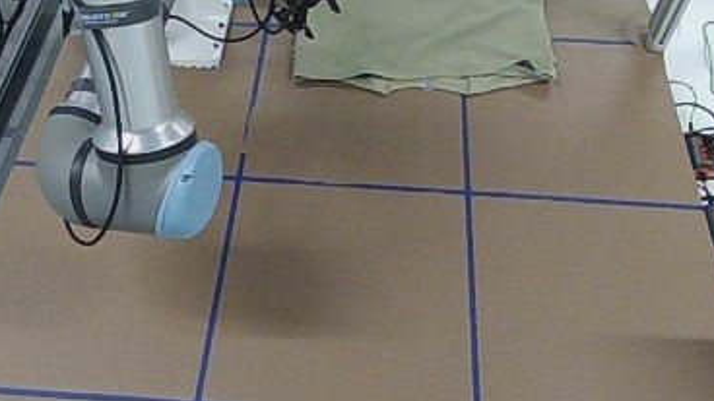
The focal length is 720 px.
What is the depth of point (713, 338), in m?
1.08
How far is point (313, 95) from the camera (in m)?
1.36
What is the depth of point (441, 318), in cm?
109.2
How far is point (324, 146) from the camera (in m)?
1.29
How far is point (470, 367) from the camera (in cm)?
105.4
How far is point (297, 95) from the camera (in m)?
1.36
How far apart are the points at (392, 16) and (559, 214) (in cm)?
54.7
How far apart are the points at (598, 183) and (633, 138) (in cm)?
12.8
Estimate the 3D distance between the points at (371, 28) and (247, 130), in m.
0.35
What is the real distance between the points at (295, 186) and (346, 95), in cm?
23.0
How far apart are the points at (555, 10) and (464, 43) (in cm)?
23.5
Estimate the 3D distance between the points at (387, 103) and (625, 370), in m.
0.62
